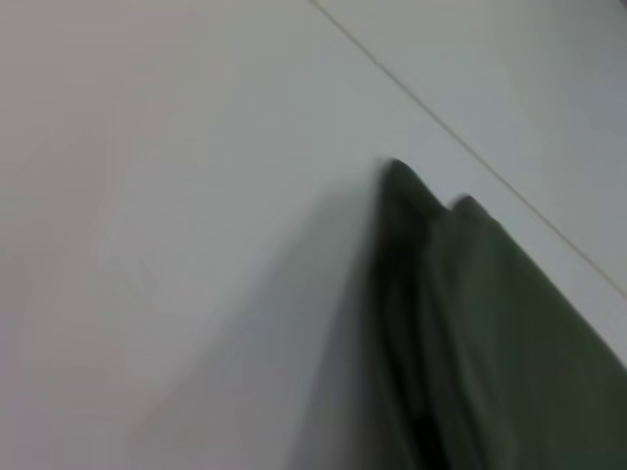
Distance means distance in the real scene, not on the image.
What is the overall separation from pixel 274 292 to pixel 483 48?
0.321m

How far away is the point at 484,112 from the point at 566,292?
135 millimetres

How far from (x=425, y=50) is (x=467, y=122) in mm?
56

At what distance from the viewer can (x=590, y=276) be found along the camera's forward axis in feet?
1.391

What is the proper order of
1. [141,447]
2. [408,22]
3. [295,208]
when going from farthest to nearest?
[408,22], [295,208], [141,447]

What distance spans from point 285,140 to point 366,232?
5.9 centimetres

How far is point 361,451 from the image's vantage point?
9.17 inches

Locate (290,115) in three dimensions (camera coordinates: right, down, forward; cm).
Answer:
(-0.8, -5.9, 28.6)

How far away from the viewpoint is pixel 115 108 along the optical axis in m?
0.222

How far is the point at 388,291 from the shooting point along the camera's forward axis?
28.0 centimetres

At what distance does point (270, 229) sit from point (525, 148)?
268 mm

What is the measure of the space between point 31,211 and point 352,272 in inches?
5.41

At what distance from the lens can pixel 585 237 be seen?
0.444 metres

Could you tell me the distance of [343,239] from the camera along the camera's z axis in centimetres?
27.5

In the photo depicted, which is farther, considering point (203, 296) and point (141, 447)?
point (203, 296)

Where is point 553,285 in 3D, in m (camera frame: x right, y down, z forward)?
(0.155, 0.030, 0.378)

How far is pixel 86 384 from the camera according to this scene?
0.577 ft

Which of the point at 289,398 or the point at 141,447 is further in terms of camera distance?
the point at 289,398

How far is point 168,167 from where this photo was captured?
22.7 cm

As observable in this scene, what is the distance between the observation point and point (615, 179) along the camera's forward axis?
536 mm

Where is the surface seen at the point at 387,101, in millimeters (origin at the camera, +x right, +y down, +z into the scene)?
(47, -80, 347)

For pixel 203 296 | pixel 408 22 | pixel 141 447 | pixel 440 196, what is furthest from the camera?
pixel 408 22

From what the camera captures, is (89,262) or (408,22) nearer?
(89,262)
